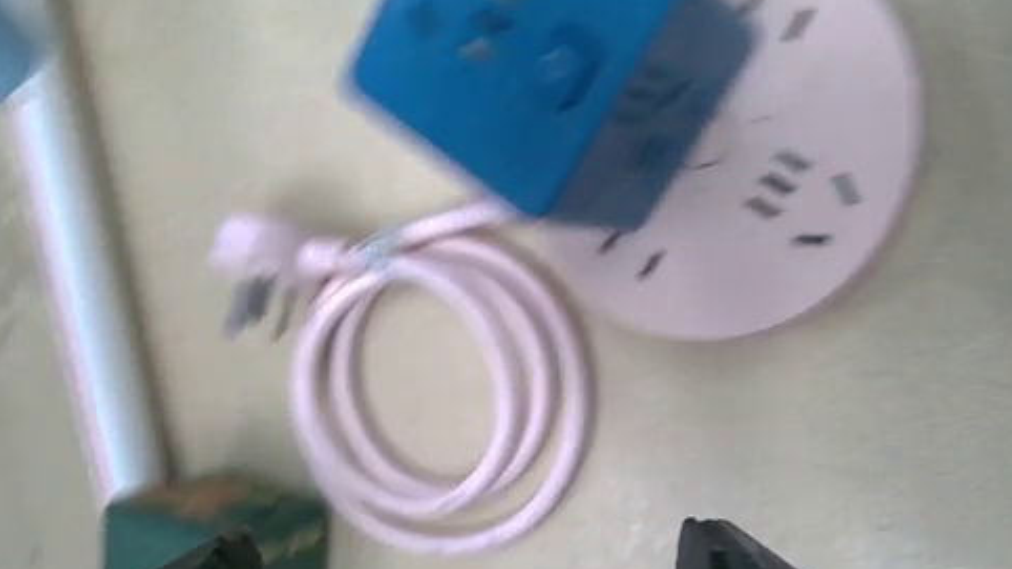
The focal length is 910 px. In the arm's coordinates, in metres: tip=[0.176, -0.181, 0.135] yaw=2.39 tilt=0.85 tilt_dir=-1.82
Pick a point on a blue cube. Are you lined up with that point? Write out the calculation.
Blue cube: at (551, 55)
Spot straight below the gripper: (711, 423)
Error right in the image ≈ -0.008 m
Error up in the image ≈ 0.084 m
Image right, in the arm's axes = (cos(yaw), sin(yaw)) = (cos(2.39), sin(2.39)) = (-0.731, 0.683)
Image up, in the arm's axes = (-sin(yaw), cos(yaw)) = (-0.683, -0.731)
Move = error right × image right + error up × image up = -0.008 × (-0.731, 0.683) + 0.084 × (-0.683, -0.731) = (-0.052, -0.067) m
Target = tip + move = (0.176, -0.181) + (-0.052, -0.067) = (0.124, -0.248) m
Distance to move = √((-0.052)² + (-0.067)²) = 0.085 m
Lined up (within 0.02 m)? 0.085 ≥ 0.02, so no
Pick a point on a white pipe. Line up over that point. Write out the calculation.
White pipe: at (80, 259)
Spot straight below the gripper: (711, 423)
Error right in the image ≈ -0.237 m
Error up in the image ≈ 0.047 m
Image right, in the arm's axes = (cos(yaw), sin(yaw)) = (cos(2.39), sin(2.39)) = (-0.731, 0.683)
Image up, in the arm's axes = (-sin(yaw), cos(yaw)) = (-0.683, -0.731)
Move = error right × image right + error up × image up = -0.237 × (-0.731, 0.683) + 0.047 × (-0.683, -0.731) = (0.141, -0.196) m
Target = tip + move = (0.176, -0.181) + (0.141, -0.196) = (0.317, -0.377) m
Distance to move = √(0.141² + (-0.196)²) = 0.241 m
Lined up to begin with (within 0.02 m)? 0.241 ≥ 0.02, so no
